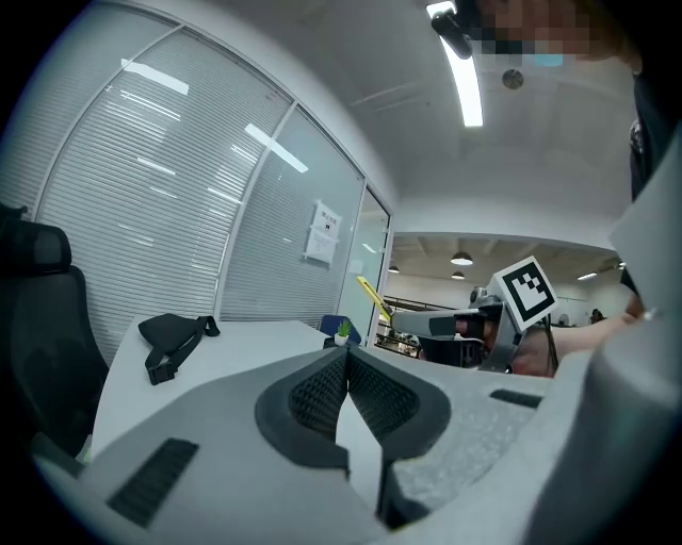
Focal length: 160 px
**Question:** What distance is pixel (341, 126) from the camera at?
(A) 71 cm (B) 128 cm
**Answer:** B

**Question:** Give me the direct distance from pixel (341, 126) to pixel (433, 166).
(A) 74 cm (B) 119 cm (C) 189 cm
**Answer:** C

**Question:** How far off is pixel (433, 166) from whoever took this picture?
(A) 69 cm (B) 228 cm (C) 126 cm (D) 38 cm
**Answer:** B

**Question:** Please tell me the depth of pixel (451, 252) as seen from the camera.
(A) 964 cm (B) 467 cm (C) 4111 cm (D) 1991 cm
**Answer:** B

